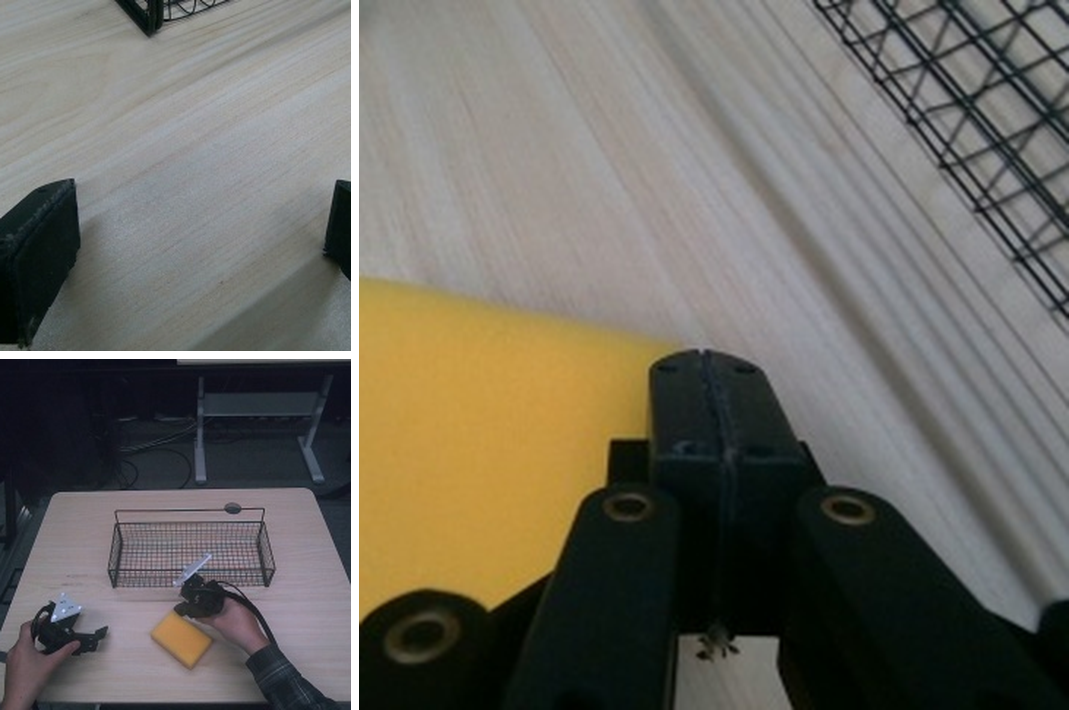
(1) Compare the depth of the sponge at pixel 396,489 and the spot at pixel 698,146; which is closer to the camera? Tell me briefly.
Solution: The sponge at pixel 396,489, I think.
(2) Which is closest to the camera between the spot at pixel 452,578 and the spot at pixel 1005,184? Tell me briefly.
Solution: Going with the spot at pixel 452,578.
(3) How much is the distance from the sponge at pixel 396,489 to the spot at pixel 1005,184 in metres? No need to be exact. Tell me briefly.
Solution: Approximately 0.15 m.
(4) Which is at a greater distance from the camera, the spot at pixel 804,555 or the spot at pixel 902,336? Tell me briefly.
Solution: I think the spot at pixel 902,336.
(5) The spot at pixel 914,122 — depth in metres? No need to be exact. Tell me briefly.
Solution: Depth: 0.16 m.
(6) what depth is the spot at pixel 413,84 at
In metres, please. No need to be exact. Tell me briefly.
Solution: The depth is 0.16 m.
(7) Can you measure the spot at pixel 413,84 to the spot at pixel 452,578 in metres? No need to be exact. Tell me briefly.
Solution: About 0.13 m, straight-line.
